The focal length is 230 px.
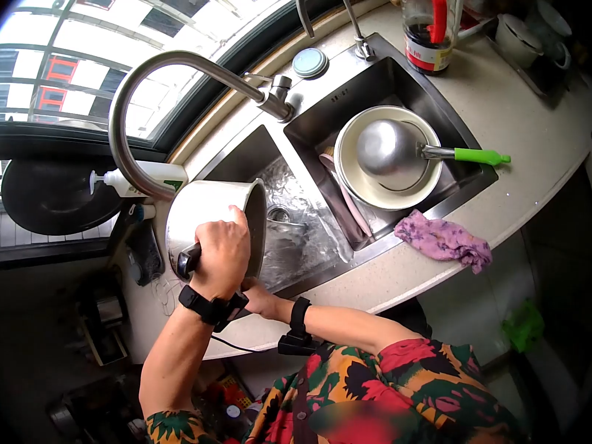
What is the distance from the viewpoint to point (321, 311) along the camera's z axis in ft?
1.101

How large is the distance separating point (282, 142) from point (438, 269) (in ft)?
1.355

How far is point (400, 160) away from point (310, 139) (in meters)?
0.329

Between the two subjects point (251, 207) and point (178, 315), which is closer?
point (178, 315)

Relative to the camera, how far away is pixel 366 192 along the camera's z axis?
45.7cm

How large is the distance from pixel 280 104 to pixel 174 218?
0.308 m

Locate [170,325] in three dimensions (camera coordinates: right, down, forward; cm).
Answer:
(-14.7, 12.3, 21.8)

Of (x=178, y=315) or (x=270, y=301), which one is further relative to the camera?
(x=270, y=301)

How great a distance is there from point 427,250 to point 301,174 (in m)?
0.292

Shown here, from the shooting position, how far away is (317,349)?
0.330m

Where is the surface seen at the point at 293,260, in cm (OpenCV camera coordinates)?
(-0.7, 11.7, 68.0)

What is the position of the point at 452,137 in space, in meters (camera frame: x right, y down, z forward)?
(0.339, -0.181, 0.380)

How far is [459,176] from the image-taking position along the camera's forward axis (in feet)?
1.454

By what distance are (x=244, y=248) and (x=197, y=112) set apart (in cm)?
43.4

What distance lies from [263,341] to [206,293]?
1.170 ft

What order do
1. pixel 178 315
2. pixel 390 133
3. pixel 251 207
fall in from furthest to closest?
pixel 251 207 > pixel 390 133 > pixel 178 315

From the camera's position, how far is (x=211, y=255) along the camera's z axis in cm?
26.3

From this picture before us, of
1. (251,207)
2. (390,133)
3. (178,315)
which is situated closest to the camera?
(178,315)

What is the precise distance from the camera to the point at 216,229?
0.284 metres

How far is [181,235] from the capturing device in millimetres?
360

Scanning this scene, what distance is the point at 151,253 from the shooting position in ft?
2.244

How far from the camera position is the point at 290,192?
2.242 ft
